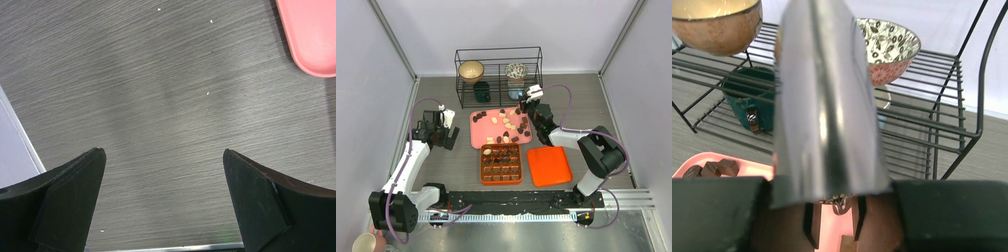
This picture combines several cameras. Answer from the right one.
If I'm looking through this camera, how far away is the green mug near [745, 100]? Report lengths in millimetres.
309

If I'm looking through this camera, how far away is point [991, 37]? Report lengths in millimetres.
209

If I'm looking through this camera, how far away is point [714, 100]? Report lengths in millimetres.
448

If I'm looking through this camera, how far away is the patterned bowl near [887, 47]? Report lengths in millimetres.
273

